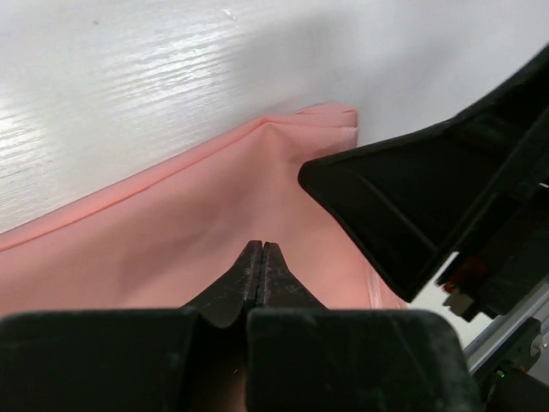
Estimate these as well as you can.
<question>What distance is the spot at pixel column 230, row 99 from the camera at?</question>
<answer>17.4 cm</answer>
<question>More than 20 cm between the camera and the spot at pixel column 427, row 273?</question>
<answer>No</answer>
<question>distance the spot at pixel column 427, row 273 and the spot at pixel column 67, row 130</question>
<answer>15.7 cm</answer>
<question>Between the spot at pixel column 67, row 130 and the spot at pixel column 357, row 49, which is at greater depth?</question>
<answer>The spot at pixel column 357, row 49</answer>
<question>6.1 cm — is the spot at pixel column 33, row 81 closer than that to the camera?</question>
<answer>No</answer>
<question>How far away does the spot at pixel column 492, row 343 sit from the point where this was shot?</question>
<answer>39.0 cm</answer>
